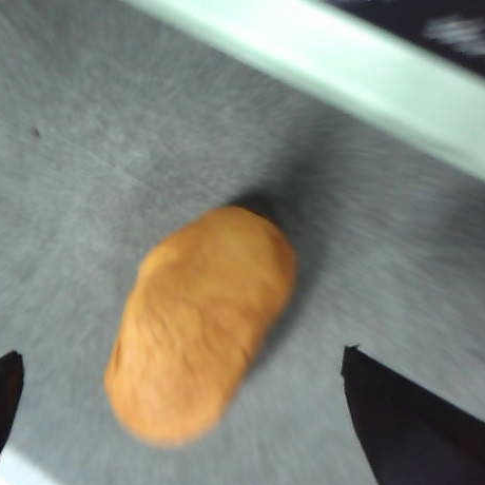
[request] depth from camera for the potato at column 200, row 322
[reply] 15.5 centimetres.
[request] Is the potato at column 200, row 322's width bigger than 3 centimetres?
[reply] Yes.
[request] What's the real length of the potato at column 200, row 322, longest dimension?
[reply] 8.8 centimetres.
